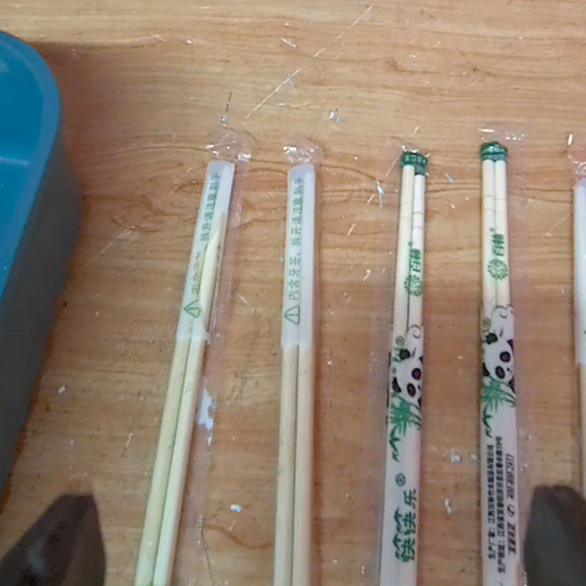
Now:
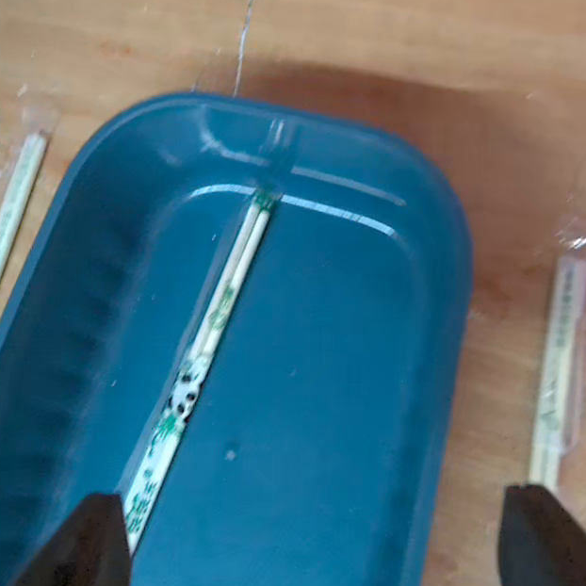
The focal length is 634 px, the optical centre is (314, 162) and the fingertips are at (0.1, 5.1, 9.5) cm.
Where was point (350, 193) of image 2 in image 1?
out of view
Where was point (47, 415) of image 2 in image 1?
out of view
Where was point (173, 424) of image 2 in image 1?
out of view
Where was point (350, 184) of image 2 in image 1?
out of view
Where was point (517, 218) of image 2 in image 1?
[173, 142]
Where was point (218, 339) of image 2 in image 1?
out of view
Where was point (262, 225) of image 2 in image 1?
out of view
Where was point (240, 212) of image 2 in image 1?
out of view
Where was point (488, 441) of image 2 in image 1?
[135, 350]
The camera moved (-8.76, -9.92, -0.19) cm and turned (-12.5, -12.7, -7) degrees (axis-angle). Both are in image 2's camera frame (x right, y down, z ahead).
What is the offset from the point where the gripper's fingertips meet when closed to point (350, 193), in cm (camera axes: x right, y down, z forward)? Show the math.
Match in image 1: out of view, so can't triangulate
Estimated depth: about 28.3 cm
Right of the camera = (x - centre x) * depth / focal length = (350 - 314) * 28.3 / 634 = 1.6 cm
Down from the camera = (y - centre y) * depth / focal length = (193 - 162) * 28.3 / 634 = 1.4 cm
From the fingertips = (right, down, depth) - fingertips = (1.6, 1.4, 28.3) - (0.1, 5.1, 9.5) = (1.5, -3.7, 18.8) cm
Is that point where the fingertips would close? no
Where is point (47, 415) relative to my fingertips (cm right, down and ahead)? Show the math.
Match in image 1: out of view, so can't triangulate
Estimated depth: about 26.8 cm
Right of the camera: about -11.3 cm
Down from the camera: about 10.0 cm
From the fingertips = (right, down, depth) - fingertips = (-11.3, 10.0, 26.8) - (0.1, 5.1, 9.5) = (-11.4, 4.9, 17.3) cm
Is that point where the fingertips would close? no
